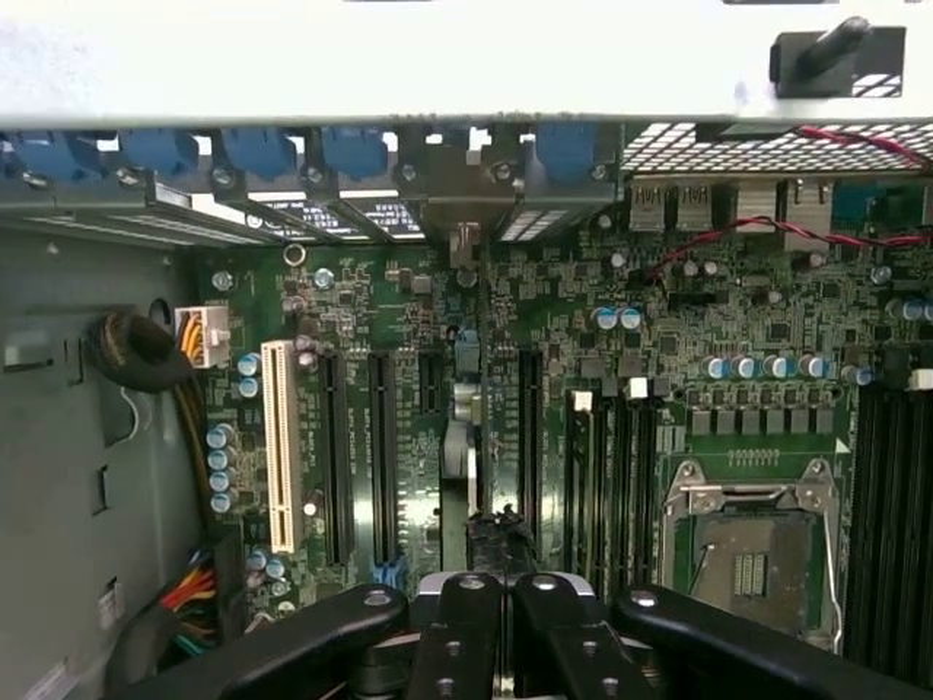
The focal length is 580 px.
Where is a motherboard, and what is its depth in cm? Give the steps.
Location: (591, 382)
Endpoints: (205, 384), (857, 424)
Size in pixels = sqrt((857 - 205)^2 + (424 - 384)^2) = 653 px
Real size ≈ 27.5 cm
Depth = focal length * real size / size in pixels = 580 * 27.5 / 653 = 24.4 cm
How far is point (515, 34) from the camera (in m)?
0.08
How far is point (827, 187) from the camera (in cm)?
20.1
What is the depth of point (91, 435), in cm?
17.9
